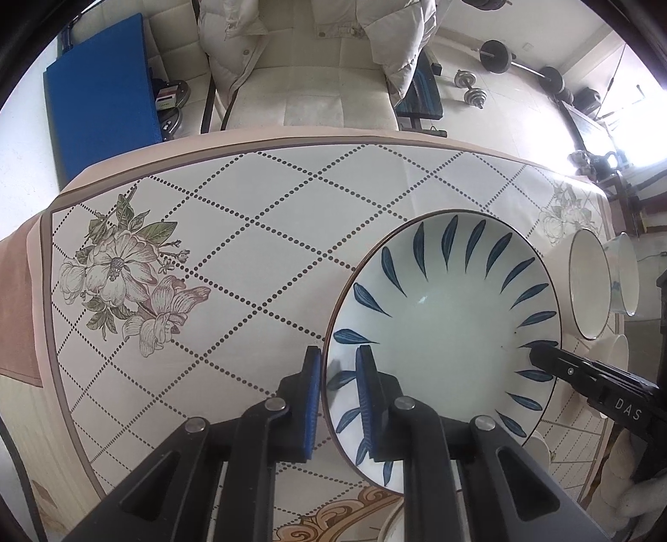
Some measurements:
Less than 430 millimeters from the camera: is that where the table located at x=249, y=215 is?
yes
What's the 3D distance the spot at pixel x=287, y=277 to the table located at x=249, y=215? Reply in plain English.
Roughly 56 millimeters.
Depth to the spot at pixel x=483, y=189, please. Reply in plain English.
About 219 millimeters.
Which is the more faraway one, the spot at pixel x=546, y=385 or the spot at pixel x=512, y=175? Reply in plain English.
The spot at pixel x=512, y=175 is further away.
